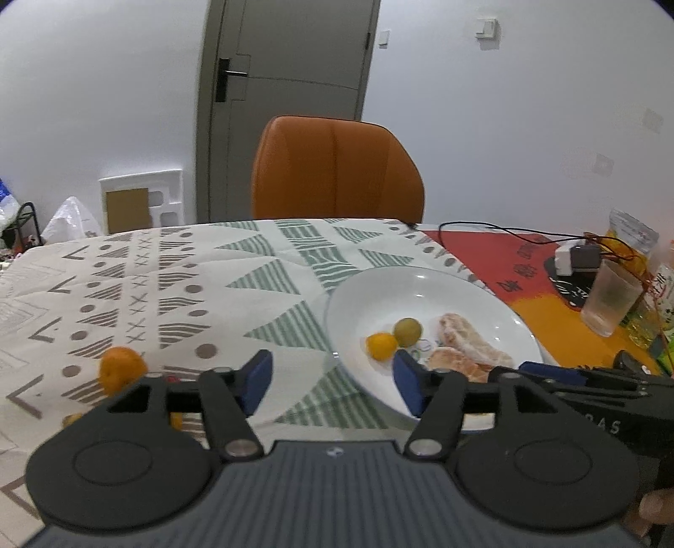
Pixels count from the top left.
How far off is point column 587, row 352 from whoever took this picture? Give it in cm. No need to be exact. 32 cm
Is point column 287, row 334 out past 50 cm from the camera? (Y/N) N
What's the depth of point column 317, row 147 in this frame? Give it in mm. 721 mm
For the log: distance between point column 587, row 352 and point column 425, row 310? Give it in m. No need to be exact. 0.26 m
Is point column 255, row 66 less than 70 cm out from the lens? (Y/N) N
